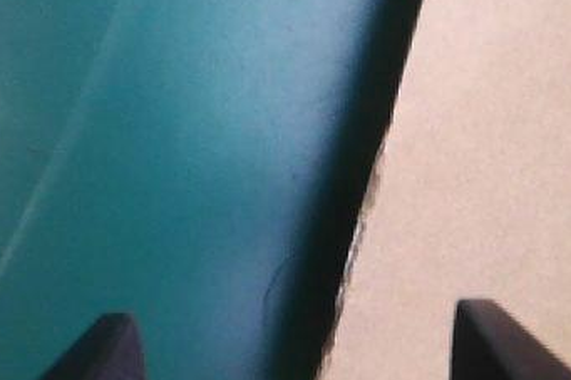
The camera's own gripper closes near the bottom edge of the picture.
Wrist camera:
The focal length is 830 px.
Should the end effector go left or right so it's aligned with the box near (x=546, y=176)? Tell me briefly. For the box near (x=546, y=176), it's right.
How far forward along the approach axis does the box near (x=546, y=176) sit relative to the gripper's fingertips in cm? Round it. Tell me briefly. The box near (x=546, y=176) is 13 cm ahead.
